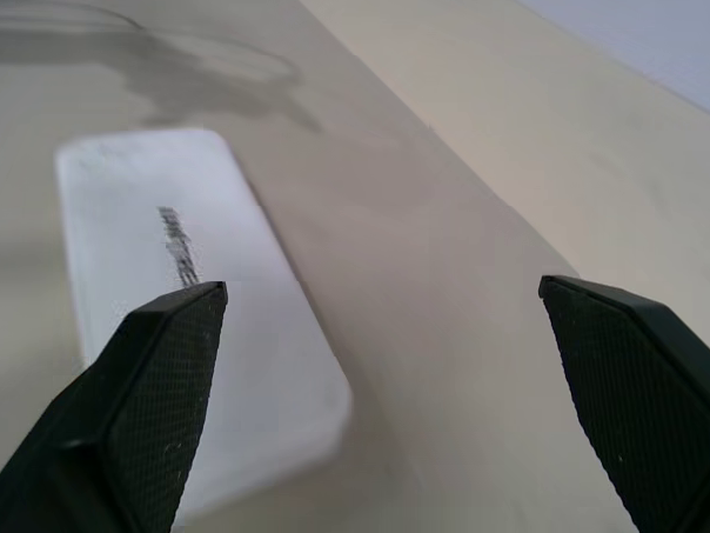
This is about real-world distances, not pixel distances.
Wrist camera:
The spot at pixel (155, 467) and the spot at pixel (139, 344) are 0.7 inches apart.
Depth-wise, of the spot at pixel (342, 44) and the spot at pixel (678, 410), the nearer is the spot at pixel (678, 410).
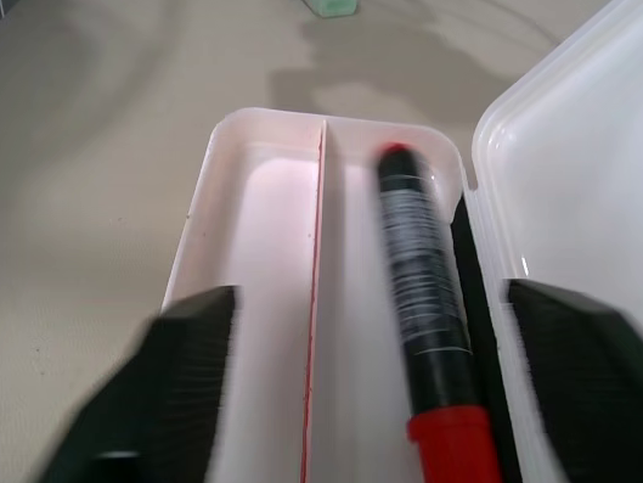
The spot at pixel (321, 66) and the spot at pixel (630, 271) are 6.6 inches apart.
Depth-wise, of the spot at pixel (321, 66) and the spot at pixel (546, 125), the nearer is the spot at pixel (546, 125).
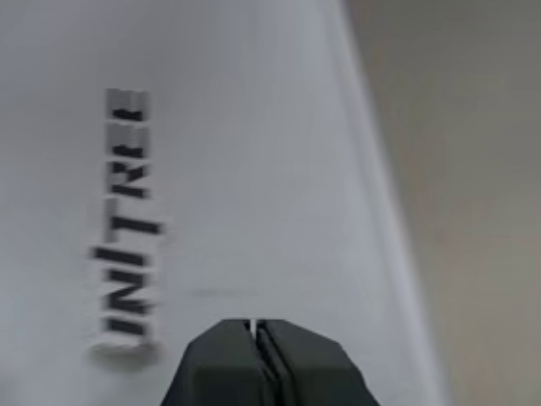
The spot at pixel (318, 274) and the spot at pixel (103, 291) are 1.3 inches apart.
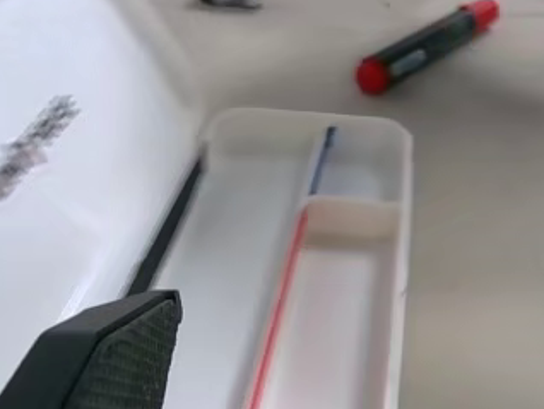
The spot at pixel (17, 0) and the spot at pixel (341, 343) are 5.9 inches apart.
